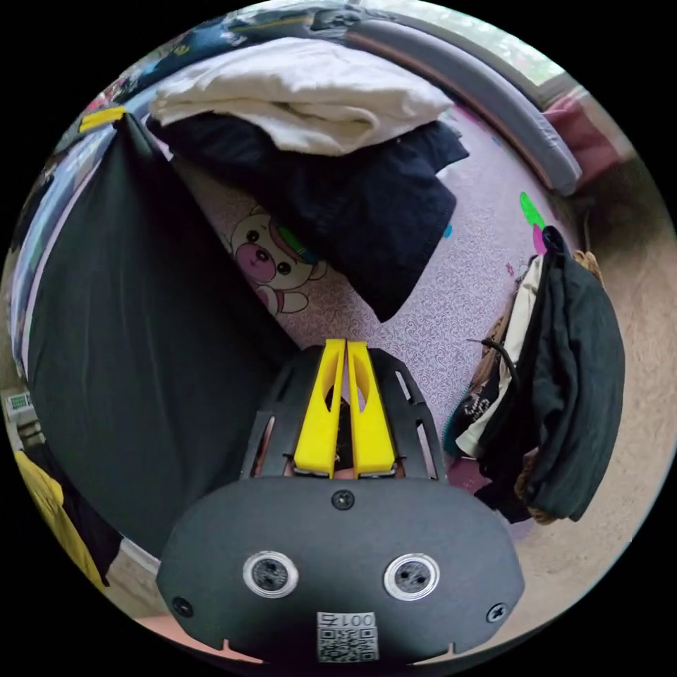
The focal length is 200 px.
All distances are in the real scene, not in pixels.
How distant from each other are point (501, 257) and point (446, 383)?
25.8 centimetres

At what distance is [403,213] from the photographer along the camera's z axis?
0.116 meters

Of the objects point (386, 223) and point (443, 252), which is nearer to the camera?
point (386, 223)

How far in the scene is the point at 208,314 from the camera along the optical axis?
17.9 centimetres

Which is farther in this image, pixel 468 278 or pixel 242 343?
pixel 468 278

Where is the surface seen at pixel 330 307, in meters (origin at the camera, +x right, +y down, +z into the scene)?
(-0.012, -0.043, 0.216)

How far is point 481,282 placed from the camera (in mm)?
259

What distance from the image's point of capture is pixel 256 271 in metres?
0.193

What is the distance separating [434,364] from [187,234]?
13.68 inches

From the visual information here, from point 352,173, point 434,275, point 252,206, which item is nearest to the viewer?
point 352,173

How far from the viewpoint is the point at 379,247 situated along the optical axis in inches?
4.90

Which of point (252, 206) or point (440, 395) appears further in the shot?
point (440, 395)

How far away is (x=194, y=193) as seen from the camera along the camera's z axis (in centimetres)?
16.0

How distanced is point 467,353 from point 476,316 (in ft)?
0.194

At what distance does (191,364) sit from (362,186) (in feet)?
0.733

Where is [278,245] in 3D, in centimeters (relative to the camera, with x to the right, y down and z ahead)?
(-6.9, -11.0, 19.5)

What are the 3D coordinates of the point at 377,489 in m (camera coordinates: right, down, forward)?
(0.010, 0.040, 0.047)

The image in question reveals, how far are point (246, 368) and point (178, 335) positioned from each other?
0.085 m

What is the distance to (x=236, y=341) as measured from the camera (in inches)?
7.49

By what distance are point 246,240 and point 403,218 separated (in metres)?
0.165

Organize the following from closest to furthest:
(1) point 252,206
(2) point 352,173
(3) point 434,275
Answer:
(2) point 352,173 < (1) point 252,206 < (3) point 434,275

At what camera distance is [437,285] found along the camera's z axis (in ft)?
0.799

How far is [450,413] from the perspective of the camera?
257 millimetres
